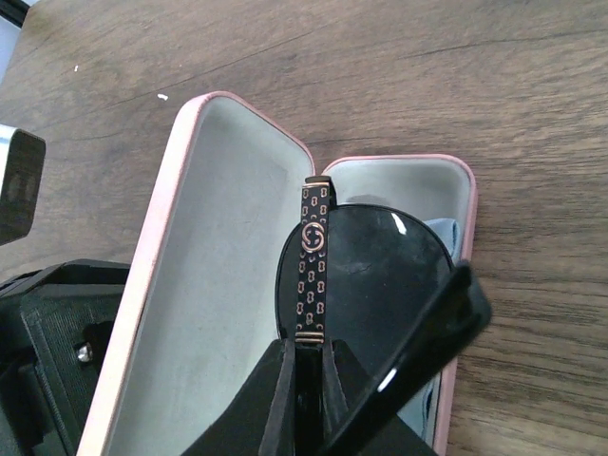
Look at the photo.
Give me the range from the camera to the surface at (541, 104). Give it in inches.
Around 5.9 inches
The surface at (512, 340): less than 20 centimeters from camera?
Yes
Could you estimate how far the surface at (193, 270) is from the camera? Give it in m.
Around 0.132 meters
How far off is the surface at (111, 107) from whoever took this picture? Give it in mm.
Around 334 millimeters
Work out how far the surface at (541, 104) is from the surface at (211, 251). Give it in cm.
Around 14.4 centimeters
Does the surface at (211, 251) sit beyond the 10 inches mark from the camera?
No
